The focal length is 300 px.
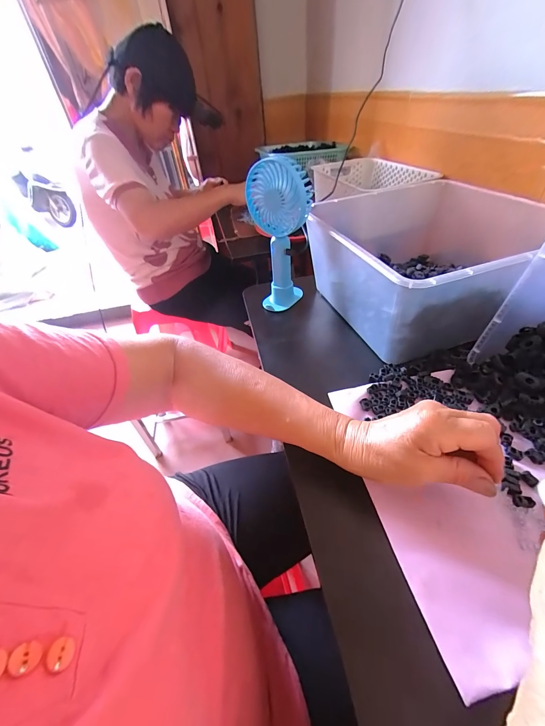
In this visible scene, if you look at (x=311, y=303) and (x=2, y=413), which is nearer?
(x=2, y=413)

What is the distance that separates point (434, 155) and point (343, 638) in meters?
1.032

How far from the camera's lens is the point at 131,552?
191 millimetres

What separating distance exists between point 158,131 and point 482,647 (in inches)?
44.80

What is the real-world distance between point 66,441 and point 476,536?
0.334 m

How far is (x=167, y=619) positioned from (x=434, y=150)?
41.79 inches

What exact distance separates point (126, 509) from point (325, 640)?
0.310m

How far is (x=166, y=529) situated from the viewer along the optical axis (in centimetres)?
22.1

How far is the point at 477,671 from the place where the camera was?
0.627 ft

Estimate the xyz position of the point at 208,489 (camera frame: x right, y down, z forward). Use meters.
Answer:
(-0.099, 0.197, 0.459)

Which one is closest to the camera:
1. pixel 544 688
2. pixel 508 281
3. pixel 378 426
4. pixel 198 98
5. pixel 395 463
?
pixel 544 688

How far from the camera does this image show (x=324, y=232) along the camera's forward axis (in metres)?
0.424

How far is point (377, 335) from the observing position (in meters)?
0.404

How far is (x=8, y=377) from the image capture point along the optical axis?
0.620ft

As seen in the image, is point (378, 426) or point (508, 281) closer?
point (378, 426)

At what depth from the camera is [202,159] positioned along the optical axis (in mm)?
1478

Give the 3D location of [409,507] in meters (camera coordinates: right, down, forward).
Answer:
(0.124, 0.131, 0.267)

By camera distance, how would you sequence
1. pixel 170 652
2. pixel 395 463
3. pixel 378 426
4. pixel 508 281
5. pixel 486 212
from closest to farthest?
pixel 170 652 → pixel 395 463 → pixel 378 426 → pixel 508 281 → pixel 486 212

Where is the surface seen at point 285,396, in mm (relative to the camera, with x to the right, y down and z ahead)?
(13, 34, 302)

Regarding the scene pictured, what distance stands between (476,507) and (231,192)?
0.829m

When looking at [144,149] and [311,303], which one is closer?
[311,303]

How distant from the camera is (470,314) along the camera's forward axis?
1.265 ft

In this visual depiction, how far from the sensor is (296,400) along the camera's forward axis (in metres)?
0.300
